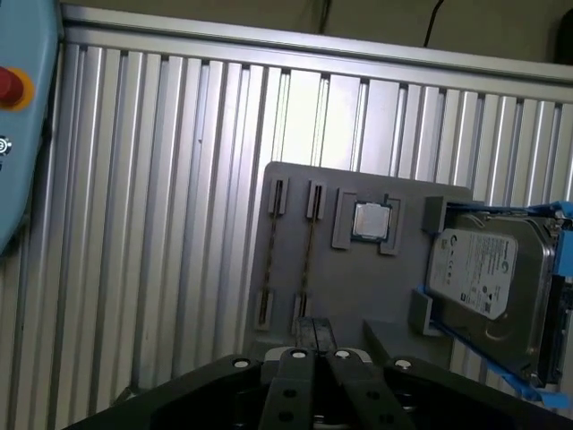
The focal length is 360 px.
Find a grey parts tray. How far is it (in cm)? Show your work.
Pixel: (356, 273)
Edge pixels: (254, 256), (425, 278)
Apparent size = sqrt((425 - 254)^2 + (278 - 256)^2) = 172 px
Physical size ≈ 17.0 cm
Distance = focal length * physical size / apparent size = 360 * 17.0 / 172 = 35.6 cm
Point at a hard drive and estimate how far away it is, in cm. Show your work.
Pixel: (502, 300)
Edge pixels: (488, 358), (511, 210)
Apparent size = sqrt((511 - 488)^2 + (358 - 210)^2) = 150 px
Physical size ≈ 10.3 cm
Distance = focal length * physical size / apparent size = 360 * 10.3 / 150 = 24.7 cm
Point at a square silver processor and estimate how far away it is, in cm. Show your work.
Pixel: (371, 215)
Edge pixels: (369, 238), (373, 203)
Apparent size = sqrt((373 - 369)^2 + (238 - 203)^2) = 35 px
Physical size ≈ 3.3 cm
Distance = focal length * physical size / apparent size = 360 * 3.3 / 35 = 33.9 cm
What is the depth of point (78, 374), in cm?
35.5
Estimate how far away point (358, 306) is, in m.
0.349
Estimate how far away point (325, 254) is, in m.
0.346
